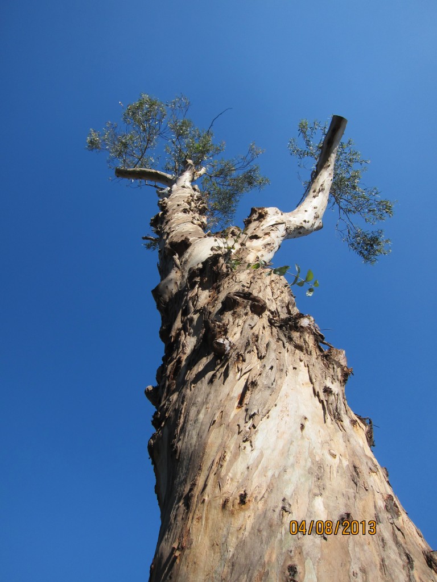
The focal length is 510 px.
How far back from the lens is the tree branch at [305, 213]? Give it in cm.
470.4
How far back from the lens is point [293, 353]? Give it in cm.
224.2
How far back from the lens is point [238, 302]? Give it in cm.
245.6
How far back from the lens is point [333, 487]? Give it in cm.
168.9
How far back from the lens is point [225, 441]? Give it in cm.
183.0
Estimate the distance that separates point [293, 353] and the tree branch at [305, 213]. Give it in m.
2.692
